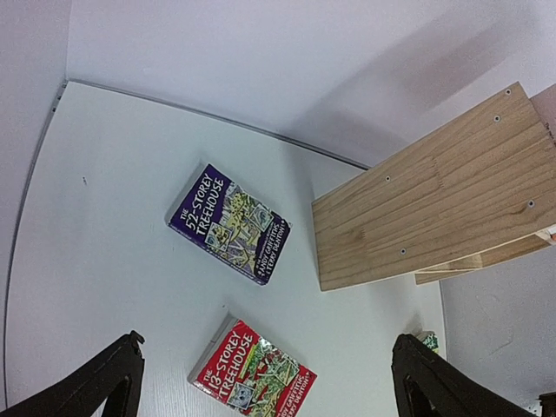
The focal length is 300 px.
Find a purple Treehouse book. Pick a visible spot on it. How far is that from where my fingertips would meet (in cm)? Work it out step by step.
Where the fingertips would meet: at (270, 355), depth: about 9.3 cm
Purple Treehouse book: at (229, 225), depth: about 49.8 cm
Ahead = object depth - fingertip depth = 49.8 - 9.3 = 40.5 cm
Right of the fingertips: about -7.0 cm
Down from the fingertips: about -1.4 cm
Straight-line distance = sqrt(ahead^2 + right^2 + down^2) = sqrt(40.5^2 + (-7.0)^2 + (-1.4)^2) = 41.1 cm
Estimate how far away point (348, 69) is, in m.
0.516
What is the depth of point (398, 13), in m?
0.391
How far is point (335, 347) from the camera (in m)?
0.547
